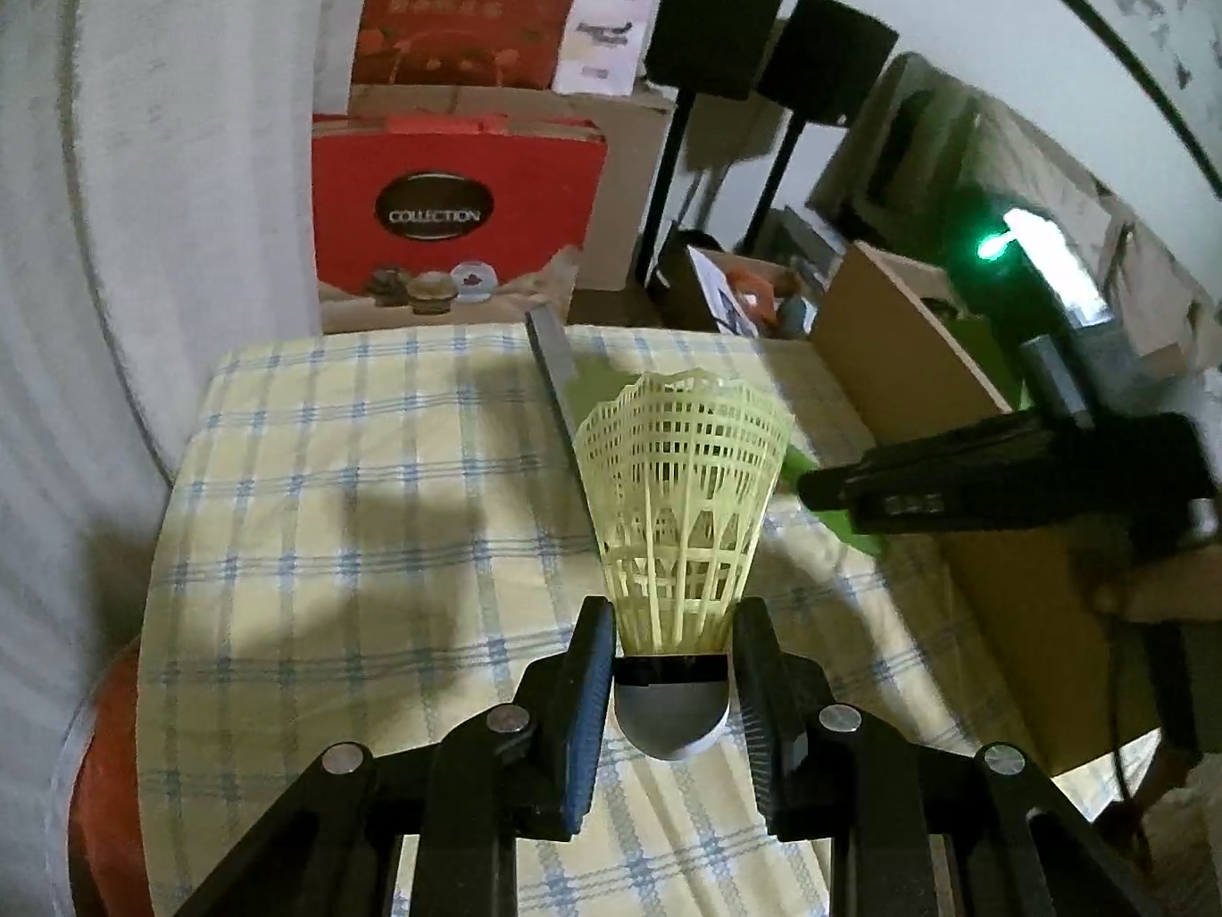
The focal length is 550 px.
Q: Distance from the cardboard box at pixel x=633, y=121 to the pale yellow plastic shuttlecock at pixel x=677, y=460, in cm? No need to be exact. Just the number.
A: 57
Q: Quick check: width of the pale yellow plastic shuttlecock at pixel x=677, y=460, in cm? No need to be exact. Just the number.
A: 4
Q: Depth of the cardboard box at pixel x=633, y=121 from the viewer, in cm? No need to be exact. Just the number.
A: 53
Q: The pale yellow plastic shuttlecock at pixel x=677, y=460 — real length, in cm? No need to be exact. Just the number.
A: 6
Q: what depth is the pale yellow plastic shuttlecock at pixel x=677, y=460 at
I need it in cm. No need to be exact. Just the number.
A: 12
